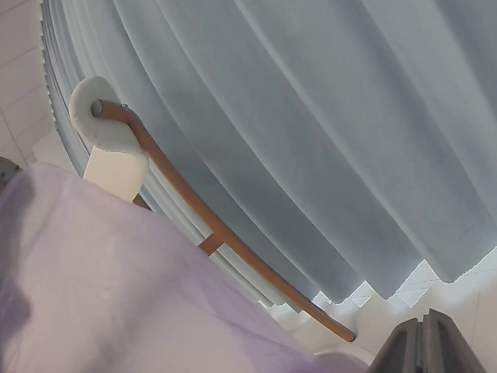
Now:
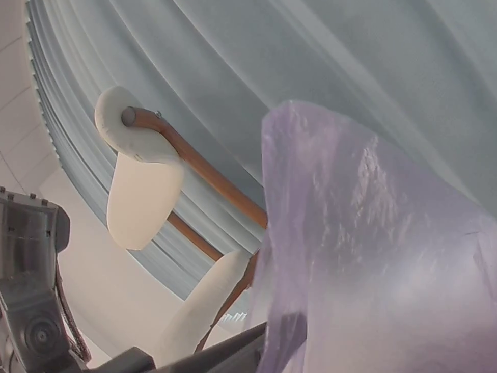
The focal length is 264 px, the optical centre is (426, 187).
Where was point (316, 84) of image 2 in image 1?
[270, 93]
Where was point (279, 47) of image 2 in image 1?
[241, 55]
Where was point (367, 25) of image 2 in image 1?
[308, 43]
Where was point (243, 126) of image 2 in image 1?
[208, 124]
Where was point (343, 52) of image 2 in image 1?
[284, 67]
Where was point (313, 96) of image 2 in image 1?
[265, 104]
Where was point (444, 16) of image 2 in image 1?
[387, 37]
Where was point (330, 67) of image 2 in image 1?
[285, 78]
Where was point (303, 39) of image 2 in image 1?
[264, 49]
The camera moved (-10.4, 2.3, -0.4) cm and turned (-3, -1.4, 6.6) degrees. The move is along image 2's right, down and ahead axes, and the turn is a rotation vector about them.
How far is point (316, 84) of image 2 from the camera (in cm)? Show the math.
Match in image 1: (270, 93)
Lens distortion: too large to triangulate
Depth by eye ≈ 43.9 cm
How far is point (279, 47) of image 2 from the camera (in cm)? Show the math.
Match in image 1: (241, 55)
Lens distortion: too large to triangulate
Depth by eye ≈ 40.1 cm
